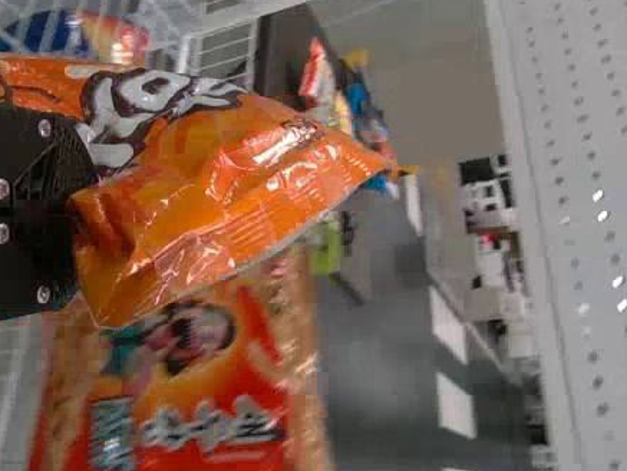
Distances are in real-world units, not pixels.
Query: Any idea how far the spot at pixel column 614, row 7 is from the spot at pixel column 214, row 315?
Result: 37.8 centimetres.
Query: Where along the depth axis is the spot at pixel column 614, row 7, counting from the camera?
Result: 43.0 centimetres.
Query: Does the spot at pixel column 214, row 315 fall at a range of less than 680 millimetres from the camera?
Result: Yep.
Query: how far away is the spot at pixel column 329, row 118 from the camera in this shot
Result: 146.4 centimetres.
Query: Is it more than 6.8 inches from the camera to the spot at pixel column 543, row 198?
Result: Yep.
